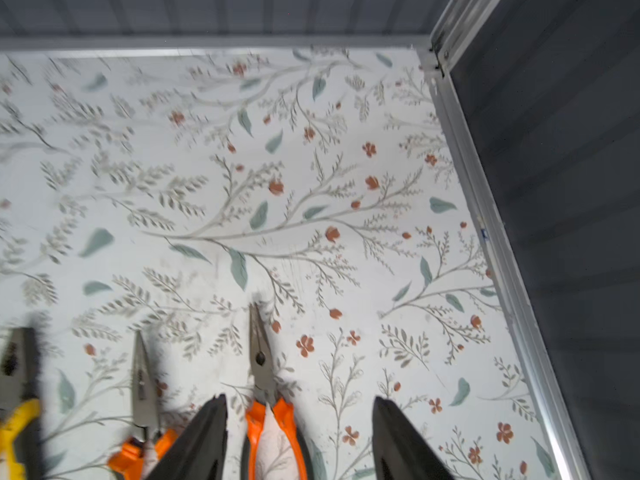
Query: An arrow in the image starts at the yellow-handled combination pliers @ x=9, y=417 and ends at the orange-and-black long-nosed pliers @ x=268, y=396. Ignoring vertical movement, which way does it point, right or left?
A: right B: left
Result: A
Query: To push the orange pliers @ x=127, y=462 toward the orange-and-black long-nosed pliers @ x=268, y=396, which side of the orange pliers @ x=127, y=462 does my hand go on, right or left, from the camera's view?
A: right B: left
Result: B
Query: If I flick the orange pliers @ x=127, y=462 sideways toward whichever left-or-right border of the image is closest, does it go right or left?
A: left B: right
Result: A
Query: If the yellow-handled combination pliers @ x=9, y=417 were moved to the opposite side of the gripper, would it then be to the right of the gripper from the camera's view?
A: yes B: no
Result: A
